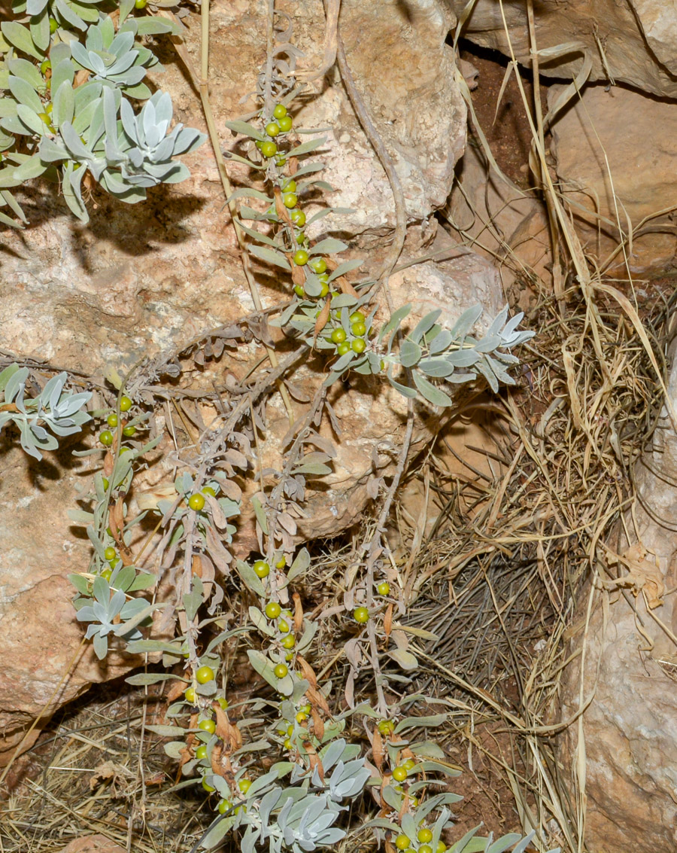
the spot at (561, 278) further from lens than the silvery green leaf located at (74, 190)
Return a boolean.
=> true
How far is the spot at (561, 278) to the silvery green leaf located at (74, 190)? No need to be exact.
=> 313 mm
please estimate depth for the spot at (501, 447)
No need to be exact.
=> 722 mm
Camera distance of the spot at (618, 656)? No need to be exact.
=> 649 mm
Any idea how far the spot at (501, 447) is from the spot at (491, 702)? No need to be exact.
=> 151 mm
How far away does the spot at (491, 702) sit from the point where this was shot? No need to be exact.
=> 688 mm
